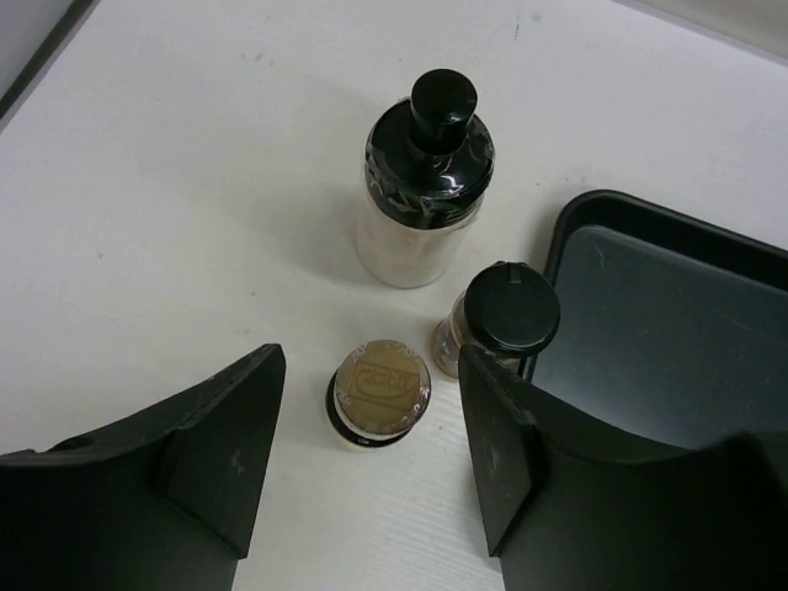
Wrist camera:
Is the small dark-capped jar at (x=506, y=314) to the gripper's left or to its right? Right
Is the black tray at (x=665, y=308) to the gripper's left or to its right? Right
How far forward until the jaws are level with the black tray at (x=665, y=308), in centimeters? ~11.7 centimeters
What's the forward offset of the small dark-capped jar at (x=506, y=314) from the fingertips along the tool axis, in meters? ~0.039 meters
